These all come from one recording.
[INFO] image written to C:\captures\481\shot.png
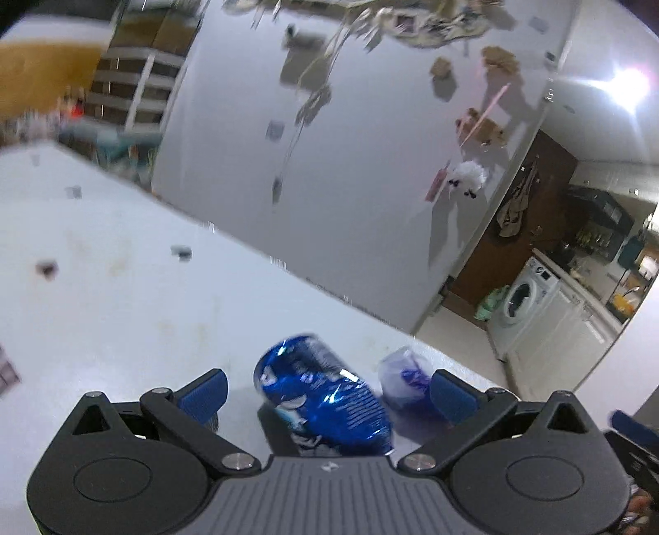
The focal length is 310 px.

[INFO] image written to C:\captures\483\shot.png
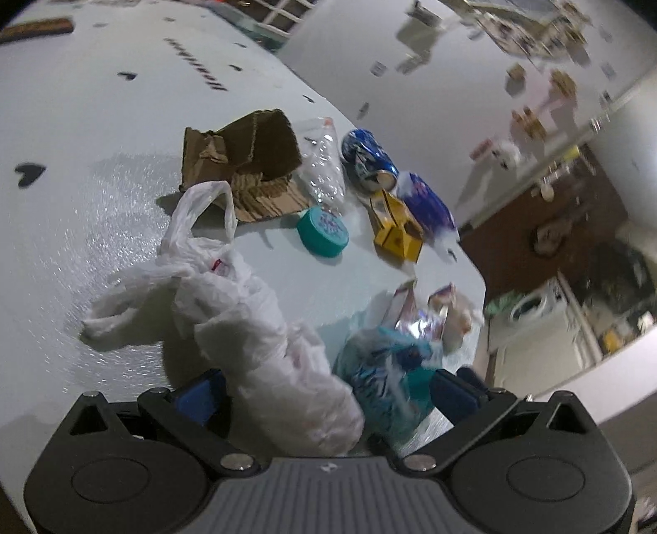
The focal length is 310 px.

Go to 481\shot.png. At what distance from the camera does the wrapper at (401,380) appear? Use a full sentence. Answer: Relative to the camera, the wrapper at (401,380) sits at a depth of 24.3 centimeters.
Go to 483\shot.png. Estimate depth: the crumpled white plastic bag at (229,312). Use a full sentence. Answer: The camera sees the crumpled white plastic bag at (229,312) at a depth of 12.8 centimeters.
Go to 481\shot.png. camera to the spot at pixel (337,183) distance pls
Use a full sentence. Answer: The range from the camera to the spot at pixel (337,183) is 84.7 centimeters.
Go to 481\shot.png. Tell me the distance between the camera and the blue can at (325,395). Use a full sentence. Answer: The blue can at (325,395) is at a depth of 18.9 centimeters.
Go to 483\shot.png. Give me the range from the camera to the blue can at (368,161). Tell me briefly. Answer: The depth at the blue can at (368,161) is 39.5 centimeters.
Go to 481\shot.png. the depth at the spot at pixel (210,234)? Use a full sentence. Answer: Relative to the camera, the spot at pixel (210,234) sits at a depth of 41.0 centimeters.
